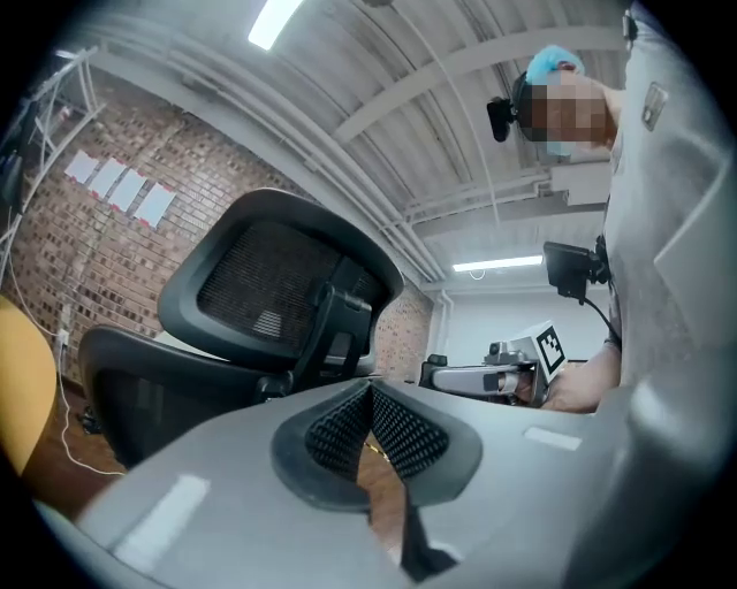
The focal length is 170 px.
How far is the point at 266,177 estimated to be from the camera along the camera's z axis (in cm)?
127.7

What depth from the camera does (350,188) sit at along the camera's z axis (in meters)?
1.597

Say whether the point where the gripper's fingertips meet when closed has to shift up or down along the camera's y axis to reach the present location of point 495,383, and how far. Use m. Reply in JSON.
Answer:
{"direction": "down", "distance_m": 0.043}

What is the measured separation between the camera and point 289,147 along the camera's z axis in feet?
4.539

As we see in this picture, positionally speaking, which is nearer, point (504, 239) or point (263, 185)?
point (263, 185)

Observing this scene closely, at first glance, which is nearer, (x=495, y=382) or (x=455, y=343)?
(x=495, y=382)

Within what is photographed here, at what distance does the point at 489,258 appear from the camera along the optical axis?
2483 millimetres

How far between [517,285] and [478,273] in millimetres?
687

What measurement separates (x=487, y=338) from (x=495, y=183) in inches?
98.23

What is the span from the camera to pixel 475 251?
102.98 inches

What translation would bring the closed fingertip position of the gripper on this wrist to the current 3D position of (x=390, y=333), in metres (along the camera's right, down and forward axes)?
(0.336, 0.533, 2.462)

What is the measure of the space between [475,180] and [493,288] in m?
1.777

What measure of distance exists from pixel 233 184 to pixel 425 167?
1.873 m

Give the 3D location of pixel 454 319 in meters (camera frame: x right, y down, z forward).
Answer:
(1.695, 0.491, 3.194)

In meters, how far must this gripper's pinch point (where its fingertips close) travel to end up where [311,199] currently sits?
1.944

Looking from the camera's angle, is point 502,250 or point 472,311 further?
point 472,311

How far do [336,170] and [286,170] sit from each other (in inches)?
20.07

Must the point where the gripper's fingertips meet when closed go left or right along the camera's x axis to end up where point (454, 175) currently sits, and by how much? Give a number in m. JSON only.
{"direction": "right", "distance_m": 0.933}

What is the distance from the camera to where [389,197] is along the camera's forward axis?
209.6 centimetres

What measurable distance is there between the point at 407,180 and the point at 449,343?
2.853m

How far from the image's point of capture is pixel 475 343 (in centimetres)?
279.7

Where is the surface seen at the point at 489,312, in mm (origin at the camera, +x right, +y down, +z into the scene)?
(2246, 332, 2812)

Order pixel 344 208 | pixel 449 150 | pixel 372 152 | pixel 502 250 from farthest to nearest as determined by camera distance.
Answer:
1. pixel 502 250
2. pixel 344 208
3. pixel 372 152
4. pixel 449 150

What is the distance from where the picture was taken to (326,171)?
1489mm

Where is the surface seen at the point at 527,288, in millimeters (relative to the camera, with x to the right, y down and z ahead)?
(2557, -100, 2199)

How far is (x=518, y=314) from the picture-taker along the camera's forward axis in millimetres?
2466

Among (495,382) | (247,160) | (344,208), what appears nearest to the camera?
(495,382)
